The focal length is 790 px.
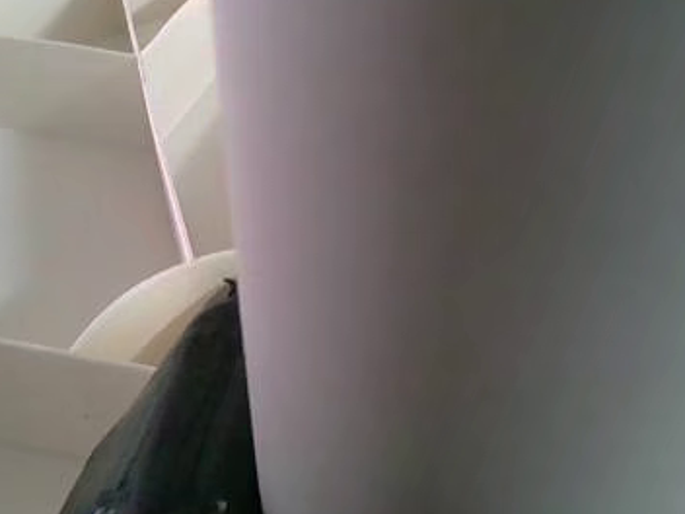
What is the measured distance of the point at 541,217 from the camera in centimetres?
4.5

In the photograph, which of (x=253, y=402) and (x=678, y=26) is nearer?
(x=678, y=26)

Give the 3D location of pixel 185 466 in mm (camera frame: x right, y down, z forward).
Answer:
(-12, 16, 61)

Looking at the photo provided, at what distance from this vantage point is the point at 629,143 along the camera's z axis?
0.135ft

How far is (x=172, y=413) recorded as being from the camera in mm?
65

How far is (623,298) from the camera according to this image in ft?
0.153

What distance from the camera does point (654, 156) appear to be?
4.1cm

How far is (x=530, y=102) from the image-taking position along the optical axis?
0.041 meters

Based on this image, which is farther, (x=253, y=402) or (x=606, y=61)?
(x=253, y=402)

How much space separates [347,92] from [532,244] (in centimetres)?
1.4

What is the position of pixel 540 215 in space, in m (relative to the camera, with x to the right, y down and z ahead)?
(0.011, -0.002, 0.044)

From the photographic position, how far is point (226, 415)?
65mm

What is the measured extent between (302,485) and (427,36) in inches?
1.29

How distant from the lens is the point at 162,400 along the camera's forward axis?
6.6 cm

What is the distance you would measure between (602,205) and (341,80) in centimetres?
1.7

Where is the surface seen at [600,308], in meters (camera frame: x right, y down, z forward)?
(0.016, 0.003, 0.047)

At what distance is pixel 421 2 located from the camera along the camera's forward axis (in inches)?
1.59
